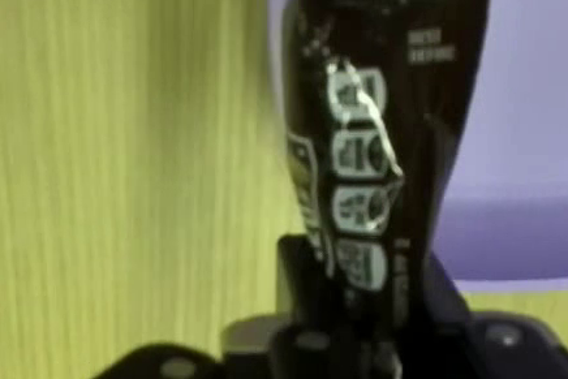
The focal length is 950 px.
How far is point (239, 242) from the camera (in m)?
0.30
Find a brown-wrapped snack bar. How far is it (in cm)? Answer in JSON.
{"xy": [384, 16], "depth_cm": 12.7}
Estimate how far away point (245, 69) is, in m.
0.27
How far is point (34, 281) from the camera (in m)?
0.30
